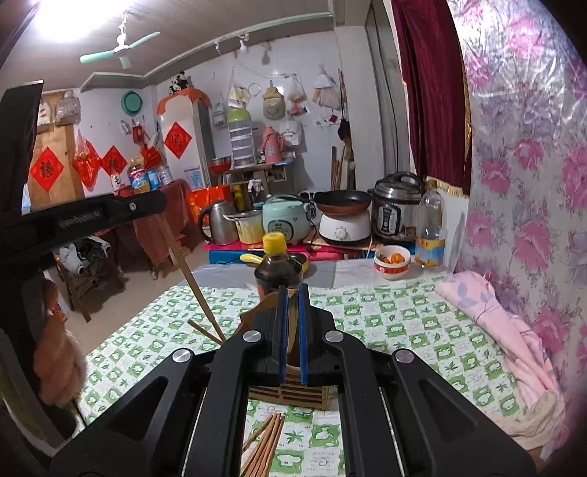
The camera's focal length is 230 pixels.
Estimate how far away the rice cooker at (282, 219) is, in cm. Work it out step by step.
True size ≈ 20.7 cm
Edge pixels: (262, 219), (309, 219)
Apparent size = 309 − 262 = 47 px
Distance = focal length × true size / apparent size = 230 × 20.7 / 47 = 101.3 cm
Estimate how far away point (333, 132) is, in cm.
215.7
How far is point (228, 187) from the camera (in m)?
2.071
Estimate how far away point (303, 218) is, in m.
0.972
